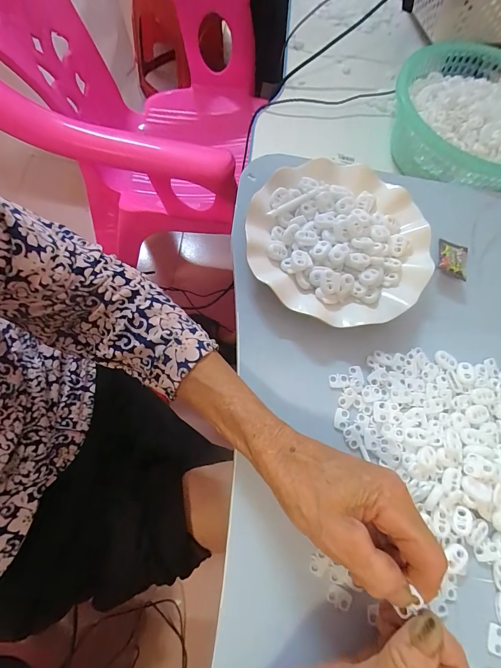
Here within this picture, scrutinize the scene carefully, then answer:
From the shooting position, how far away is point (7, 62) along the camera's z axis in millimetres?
530

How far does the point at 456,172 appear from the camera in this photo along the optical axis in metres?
0.421

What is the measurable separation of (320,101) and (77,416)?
0.588 metres

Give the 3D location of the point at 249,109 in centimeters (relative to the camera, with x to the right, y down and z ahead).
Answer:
(-0.3, -62.8, 93.4)

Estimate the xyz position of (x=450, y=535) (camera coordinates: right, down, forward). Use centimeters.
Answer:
(15.8, 15.9, 26.2)

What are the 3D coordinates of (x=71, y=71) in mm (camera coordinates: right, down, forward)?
(-385, -565, 717)

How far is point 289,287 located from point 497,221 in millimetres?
270

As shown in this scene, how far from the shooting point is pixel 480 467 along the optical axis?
0.270 metres

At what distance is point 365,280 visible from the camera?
31.3cm

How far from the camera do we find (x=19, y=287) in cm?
24.1

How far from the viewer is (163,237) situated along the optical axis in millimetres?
1195

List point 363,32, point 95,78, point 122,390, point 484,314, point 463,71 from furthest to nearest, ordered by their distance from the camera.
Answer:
point 95,78
point 363,32
point 463,71
point 122,390
point 484,314

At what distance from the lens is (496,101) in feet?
1.518

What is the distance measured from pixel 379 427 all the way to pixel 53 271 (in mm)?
292

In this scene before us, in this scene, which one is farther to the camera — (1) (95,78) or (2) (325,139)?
(1) (95,78)

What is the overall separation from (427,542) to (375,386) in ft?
0.433

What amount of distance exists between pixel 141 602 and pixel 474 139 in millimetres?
1065

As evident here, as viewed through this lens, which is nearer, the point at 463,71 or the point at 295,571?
the point at 295,571

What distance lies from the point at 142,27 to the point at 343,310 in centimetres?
178.0

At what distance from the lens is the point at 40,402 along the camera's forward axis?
1.102 ft

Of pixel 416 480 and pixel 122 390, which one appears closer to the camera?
pixel 416 480

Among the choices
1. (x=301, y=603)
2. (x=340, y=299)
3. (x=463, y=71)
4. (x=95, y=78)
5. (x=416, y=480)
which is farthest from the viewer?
(x=95, y=78)

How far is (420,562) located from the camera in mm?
190
